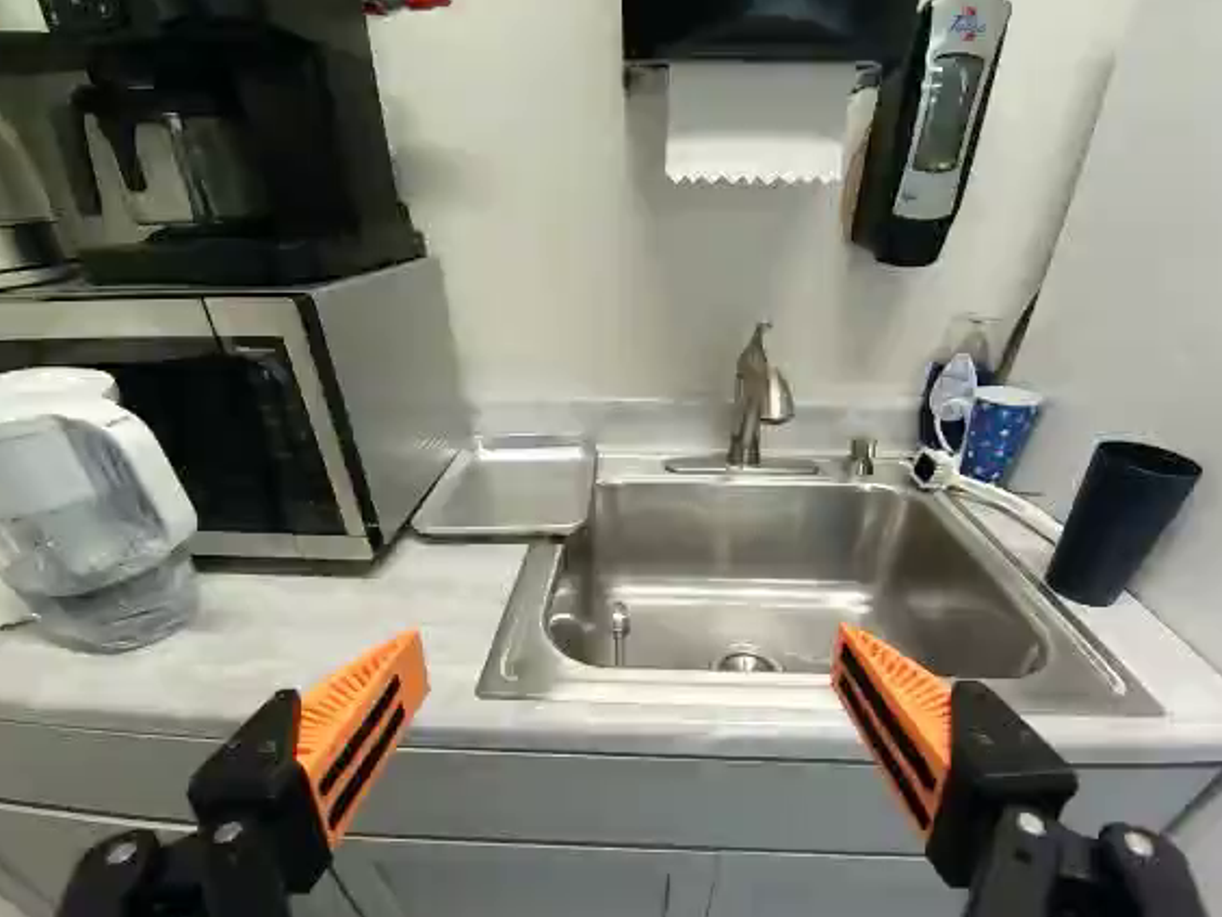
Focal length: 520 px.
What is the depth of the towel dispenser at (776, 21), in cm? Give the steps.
True span ~ 28.6 cm
Endpoints: (625, 21), (908, 21)
Span in the image = 908 - 625 = 283 px
Depth = focal length * true span / span in the image = 520 * 28.6 / 283 = 52.6 cm
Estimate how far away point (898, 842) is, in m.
0.53
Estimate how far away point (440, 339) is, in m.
0.80
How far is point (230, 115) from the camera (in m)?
0.53
